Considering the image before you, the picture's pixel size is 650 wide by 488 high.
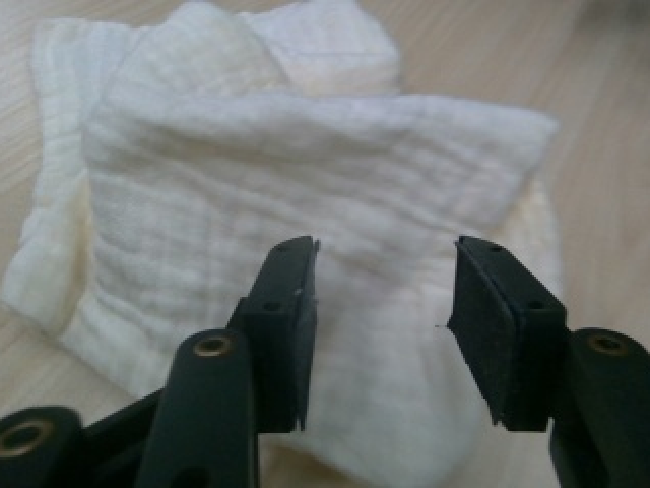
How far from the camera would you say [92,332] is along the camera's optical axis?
0.112 meters

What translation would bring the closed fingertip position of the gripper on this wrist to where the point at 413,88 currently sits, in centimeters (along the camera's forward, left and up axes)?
(9.1, -2.7, 8.0)

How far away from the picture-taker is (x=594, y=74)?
0.758 feet

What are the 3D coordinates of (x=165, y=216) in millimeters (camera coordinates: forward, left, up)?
(108, 38, 7)

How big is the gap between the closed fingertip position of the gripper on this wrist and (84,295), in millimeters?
77

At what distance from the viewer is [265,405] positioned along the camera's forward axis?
71 mm

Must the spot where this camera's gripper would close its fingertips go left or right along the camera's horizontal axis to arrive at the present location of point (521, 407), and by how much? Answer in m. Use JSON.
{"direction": "right", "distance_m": 0.018}

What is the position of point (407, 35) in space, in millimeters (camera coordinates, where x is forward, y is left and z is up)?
(223, -42, 106)

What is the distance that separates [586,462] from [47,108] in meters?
0.194

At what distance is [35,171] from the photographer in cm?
15.4

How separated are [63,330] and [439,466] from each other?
101 millimetres

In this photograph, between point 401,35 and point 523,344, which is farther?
point 401,35

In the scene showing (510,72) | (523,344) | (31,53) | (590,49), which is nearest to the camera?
(523,344)

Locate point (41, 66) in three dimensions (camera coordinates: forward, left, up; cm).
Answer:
(17.8, 11.2, 7.0)

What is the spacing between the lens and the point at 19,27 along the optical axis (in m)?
0.186

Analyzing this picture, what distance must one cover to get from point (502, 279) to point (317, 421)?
0.187 feet

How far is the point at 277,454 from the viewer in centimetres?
11.2

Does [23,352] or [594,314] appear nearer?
[23,352]

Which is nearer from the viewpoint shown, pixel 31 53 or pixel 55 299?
pixel 55 299

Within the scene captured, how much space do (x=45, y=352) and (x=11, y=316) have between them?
0.052 ft

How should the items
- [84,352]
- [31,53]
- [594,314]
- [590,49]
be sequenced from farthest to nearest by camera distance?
[590,49] → [31,53] → [594,314] → [84,352]

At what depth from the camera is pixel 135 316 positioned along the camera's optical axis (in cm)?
10.4

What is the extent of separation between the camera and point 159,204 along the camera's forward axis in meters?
0.109

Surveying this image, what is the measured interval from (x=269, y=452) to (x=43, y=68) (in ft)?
0.551

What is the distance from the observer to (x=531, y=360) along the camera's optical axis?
0.069 metres

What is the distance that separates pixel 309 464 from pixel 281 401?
4.7 cm

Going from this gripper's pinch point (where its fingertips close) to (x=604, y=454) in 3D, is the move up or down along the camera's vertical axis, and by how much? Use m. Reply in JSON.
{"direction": "down", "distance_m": 0.019}
